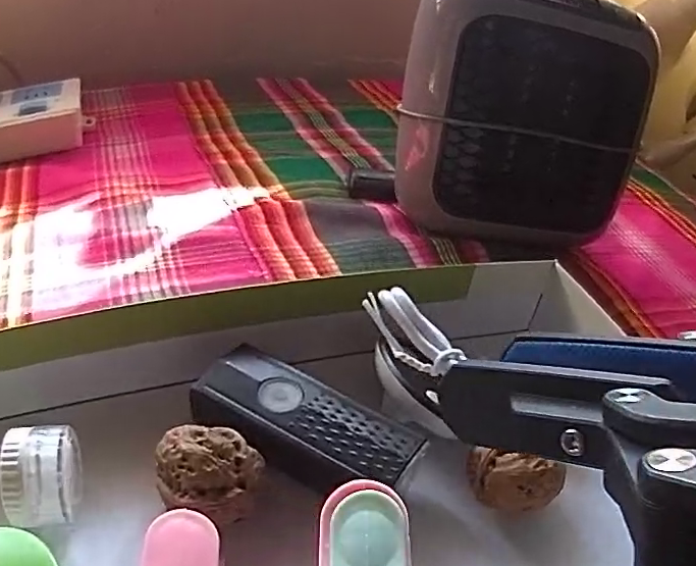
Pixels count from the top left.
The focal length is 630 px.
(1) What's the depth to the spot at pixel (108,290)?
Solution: It's about 24.3 cm away.
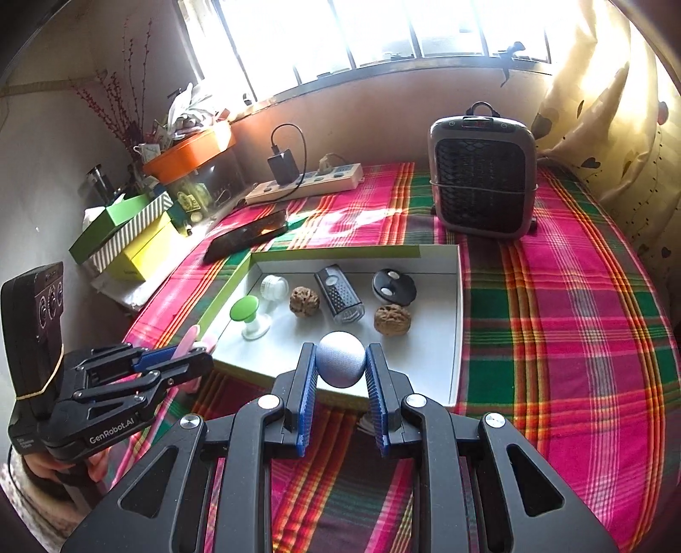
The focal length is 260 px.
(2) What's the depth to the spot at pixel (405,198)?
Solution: It's about 37.8 cm away.
